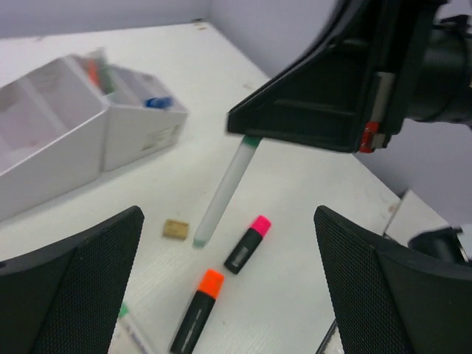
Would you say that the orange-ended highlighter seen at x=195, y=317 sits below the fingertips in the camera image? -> Yes
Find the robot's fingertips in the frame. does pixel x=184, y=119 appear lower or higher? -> Higher
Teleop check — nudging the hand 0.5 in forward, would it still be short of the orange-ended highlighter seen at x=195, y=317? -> Yes
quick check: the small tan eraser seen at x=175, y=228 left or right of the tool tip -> left
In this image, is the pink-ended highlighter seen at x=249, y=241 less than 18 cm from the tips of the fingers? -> No
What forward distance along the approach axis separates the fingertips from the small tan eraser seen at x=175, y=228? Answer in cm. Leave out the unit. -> 13.4
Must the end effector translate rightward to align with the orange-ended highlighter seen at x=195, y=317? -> No
